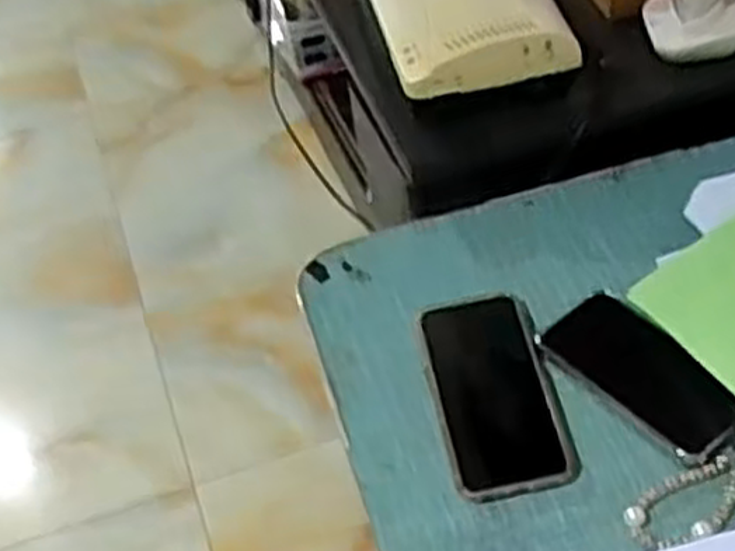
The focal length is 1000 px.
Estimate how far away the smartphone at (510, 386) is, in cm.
69.6
